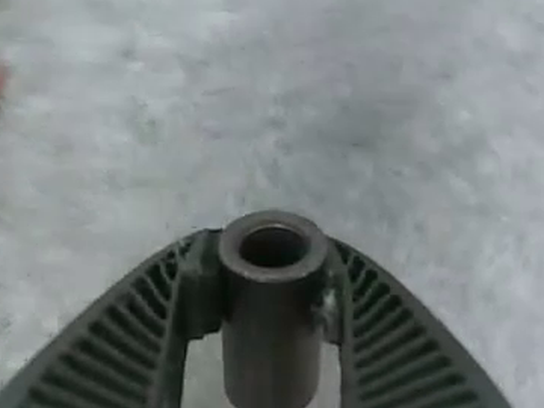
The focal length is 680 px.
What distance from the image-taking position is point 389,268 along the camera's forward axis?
29.6 centimetres

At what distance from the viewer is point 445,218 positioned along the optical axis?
0.304 meters

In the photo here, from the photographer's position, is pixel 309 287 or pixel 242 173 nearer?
pixel 309 287

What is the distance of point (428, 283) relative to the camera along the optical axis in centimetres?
29.6

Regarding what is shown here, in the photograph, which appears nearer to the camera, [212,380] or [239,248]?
[239,248]

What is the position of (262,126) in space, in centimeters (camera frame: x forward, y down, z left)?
(30.0, -3.4, 0.4)

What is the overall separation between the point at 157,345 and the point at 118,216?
0.613 ft

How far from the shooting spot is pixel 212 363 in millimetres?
279

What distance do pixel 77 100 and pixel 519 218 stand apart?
0.202 metres

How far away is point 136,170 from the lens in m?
0.289

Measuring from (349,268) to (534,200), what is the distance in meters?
0.219

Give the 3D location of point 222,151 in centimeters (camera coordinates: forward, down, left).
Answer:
(29.5, -2.3, 2.1)

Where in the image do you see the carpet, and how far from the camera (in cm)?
[490, 8], 32.7 cm

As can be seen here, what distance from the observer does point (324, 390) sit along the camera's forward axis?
28.3cm

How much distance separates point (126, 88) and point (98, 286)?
8.4 centimetres

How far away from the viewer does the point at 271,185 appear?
29.5cm

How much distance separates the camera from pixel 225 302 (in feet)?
0.412

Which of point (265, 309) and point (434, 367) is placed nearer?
point (434, 367)
